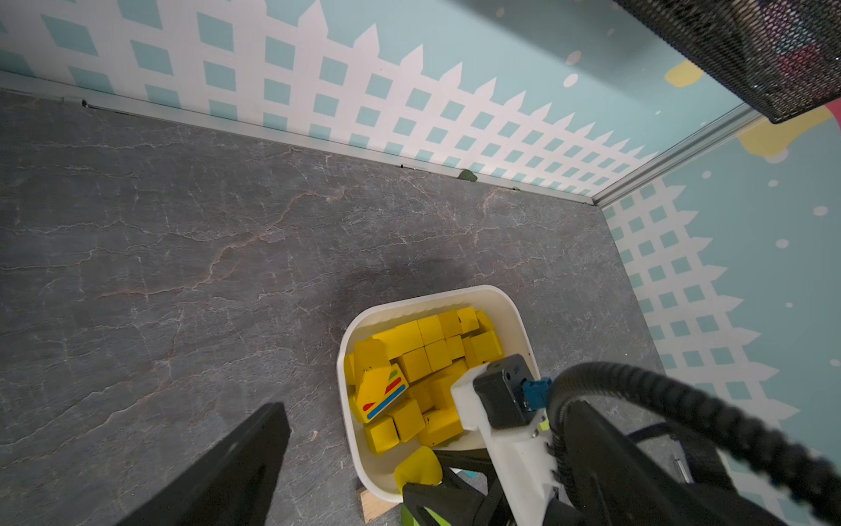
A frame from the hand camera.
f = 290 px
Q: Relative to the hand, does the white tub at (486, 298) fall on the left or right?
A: right
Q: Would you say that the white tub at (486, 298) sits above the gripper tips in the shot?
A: yes
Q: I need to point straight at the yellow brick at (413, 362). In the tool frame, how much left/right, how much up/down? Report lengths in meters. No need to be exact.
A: left: 0.01 and down: 0.17
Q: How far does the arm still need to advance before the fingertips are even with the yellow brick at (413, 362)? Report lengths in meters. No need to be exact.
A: 0.19
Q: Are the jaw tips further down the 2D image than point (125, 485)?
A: no
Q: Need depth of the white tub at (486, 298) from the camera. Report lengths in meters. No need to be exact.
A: 0.40
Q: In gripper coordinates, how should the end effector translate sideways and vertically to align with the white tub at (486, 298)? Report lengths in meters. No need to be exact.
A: right: 0.08 and down: 0.14
